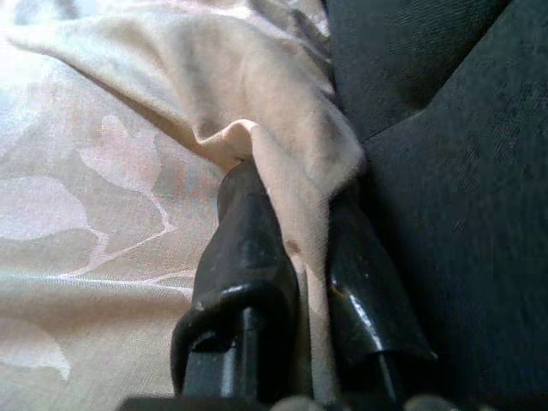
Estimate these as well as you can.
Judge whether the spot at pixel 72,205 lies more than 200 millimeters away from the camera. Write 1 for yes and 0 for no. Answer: 0
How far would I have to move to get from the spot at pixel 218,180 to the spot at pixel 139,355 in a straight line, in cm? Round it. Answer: 4 centimeters
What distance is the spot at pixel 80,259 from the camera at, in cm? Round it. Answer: 8 centimeters
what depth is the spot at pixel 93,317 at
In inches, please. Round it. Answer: 3 inches
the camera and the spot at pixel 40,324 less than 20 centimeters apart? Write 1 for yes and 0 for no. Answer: 1
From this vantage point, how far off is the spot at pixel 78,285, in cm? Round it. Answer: 8 centimeters
